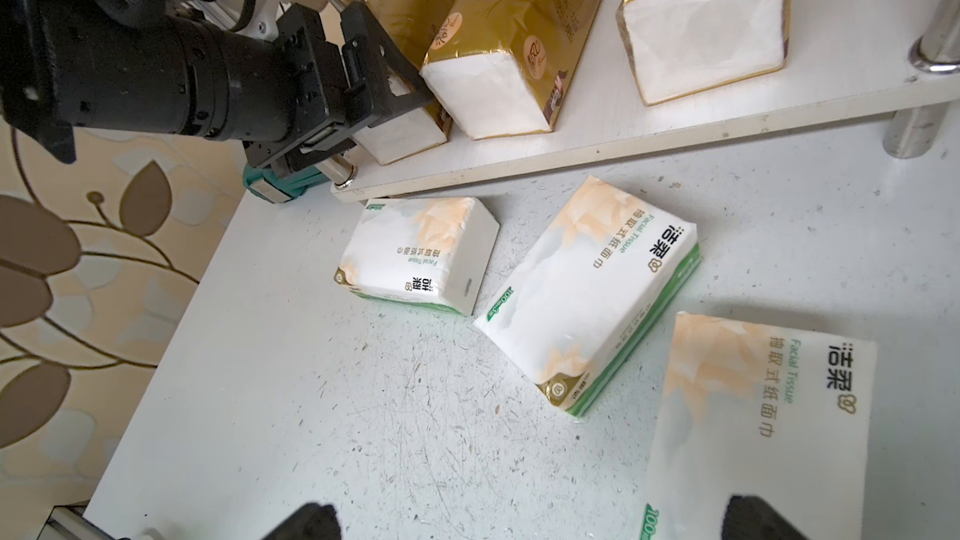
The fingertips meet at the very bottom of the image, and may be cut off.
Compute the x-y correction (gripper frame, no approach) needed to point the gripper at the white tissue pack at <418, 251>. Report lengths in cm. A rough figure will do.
left by 9 cm, down by 3 cm
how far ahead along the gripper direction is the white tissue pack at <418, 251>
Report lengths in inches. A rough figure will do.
10 in
